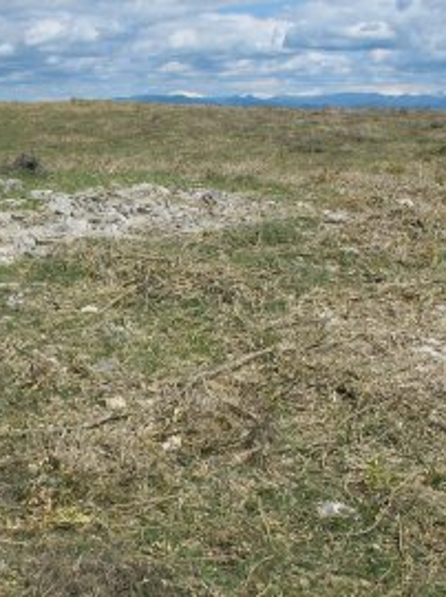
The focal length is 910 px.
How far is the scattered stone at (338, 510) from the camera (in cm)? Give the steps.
Endpoints: (316, 509), (355, 509)
Actual size ≈ 25.2 cm
Apparent size = 355 - 316 = 39 px
Distance from the camera = focal length · actual size / apparent size = 910 · 25.2 / 39 = 588.0 cm
